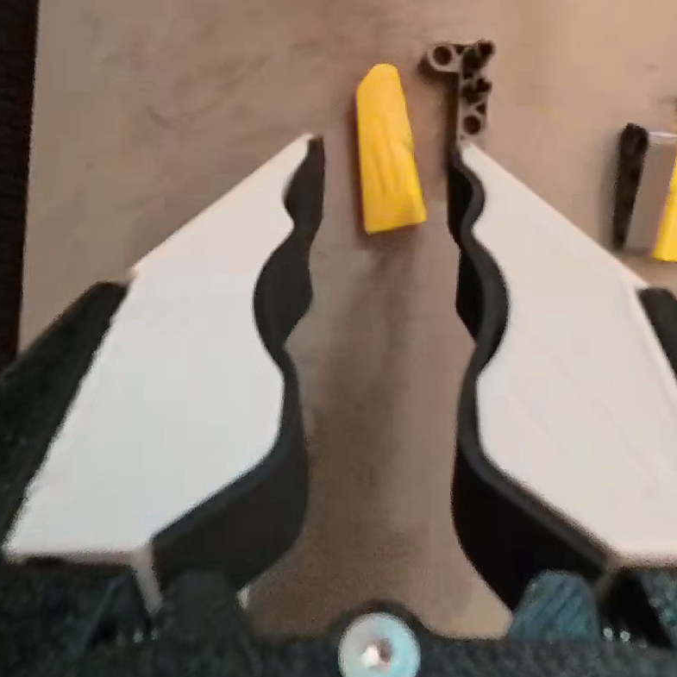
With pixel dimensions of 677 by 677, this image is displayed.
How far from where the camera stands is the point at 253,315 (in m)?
0.091

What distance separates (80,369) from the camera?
0.282 feet

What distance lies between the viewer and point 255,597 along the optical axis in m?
0.184

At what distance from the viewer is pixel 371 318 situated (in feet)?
0.569

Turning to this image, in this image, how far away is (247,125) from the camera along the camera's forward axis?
0.164 meters

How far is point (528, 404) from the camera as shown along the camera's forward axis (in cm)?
7.8

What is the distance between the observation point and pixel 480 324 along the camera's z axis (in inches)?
3.92

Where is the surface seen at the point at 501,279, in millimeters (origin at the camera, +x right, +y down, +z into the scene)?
(23, -9, 95)

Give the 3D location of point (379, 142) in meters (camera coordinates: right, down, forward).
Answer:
(0.010, -0.047, 0.159)

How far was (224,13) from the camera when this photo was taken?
0.520ft

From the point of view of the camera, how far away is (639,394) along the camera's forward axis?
0.257 feet
